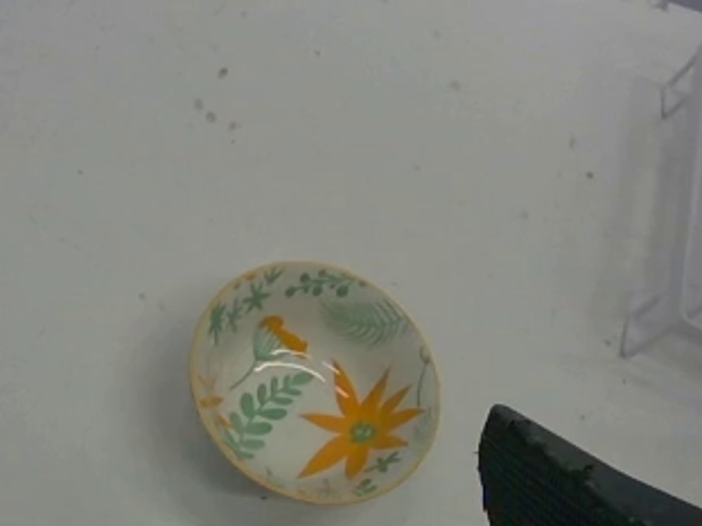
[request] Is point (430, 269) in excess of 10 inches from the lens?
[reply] yes
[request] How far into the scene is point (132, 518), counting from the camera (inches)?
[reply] 15.4 inches
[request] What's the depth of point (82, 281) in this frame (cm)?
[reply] 44.4 centimetres
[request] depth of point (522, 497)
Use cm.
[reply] 12.3 centimetres
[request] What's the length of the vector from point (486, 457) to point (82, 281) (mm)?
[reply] 340 millimetres
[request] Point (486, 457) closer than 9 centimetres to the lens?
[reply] no
